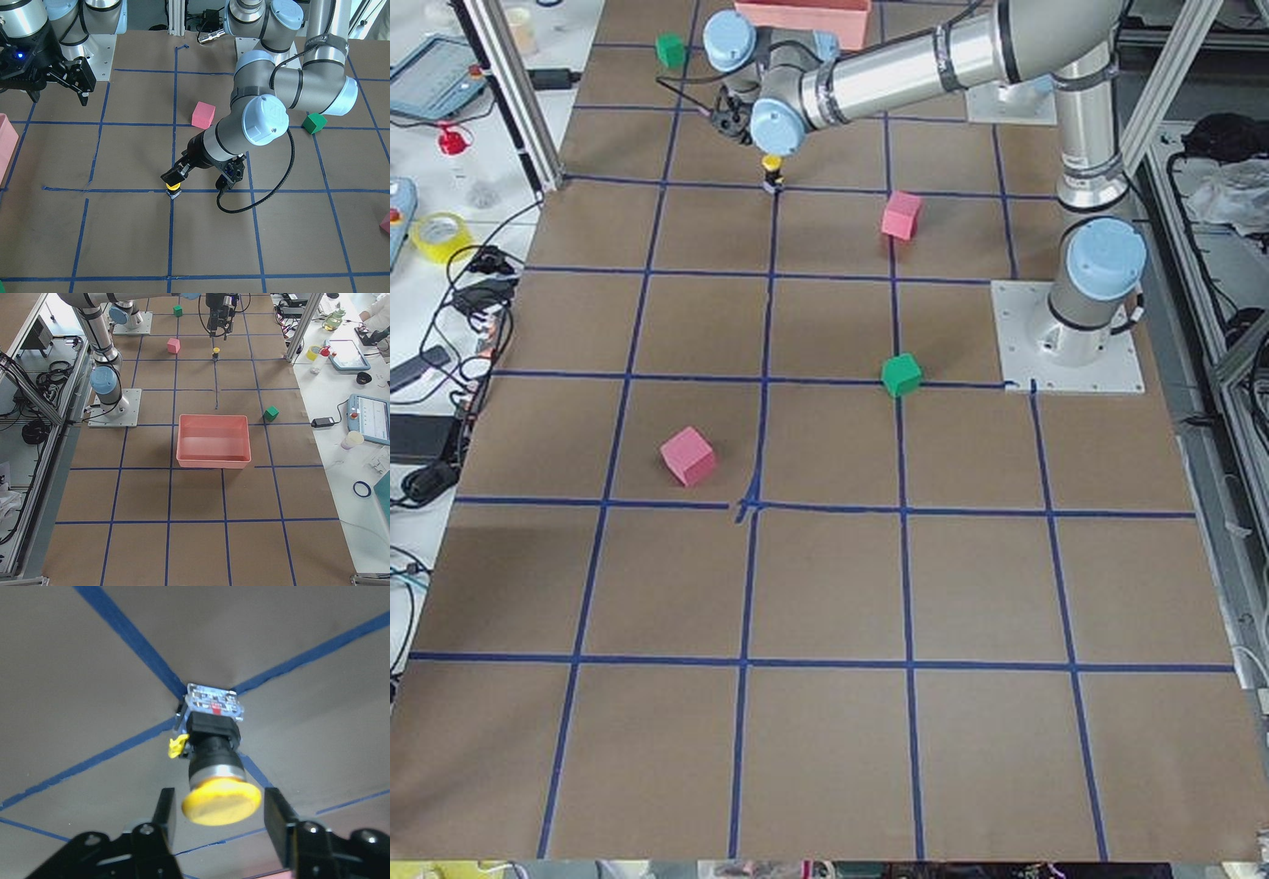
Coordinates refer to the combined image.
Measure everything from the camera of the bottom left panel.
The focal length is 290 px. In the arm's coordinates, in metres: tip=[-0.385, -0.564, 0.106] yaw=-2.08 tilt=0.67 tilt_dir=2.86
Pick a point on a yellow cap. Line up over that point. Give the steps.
Yellow cap: at (220, 803)
Going straight down, the gripper lands at: (220, 800)
Offset right in the image ≈ -0.001 m
Offset up in the image ≈ 0.008 m
Image right, in the arm's axes = (cos(yaw), sin(yaw)) = (cos(-2.08), sin(-2.08)) = (-0.487, -0.873)
Image up, in the arm's axes = (-sin(yaw), cos(yaw)) = (0.873, -0.487)
Move = offset right * image right + offset up * image up = -0.001 * (-0.487, -0.873) + 0.008 * (0.873, -0.487) = (0.007, -0.003) m
Goal = tip + move = (-0.385, -0.564) + (0.007, -0.003) = (-0.378, -0.567) m
Distance to move = sqrt(0.007^2 + (-0.003)^2) = 0.008 m
Already lined up (within 0.02 m)? 0.008 < 0.02, so yes
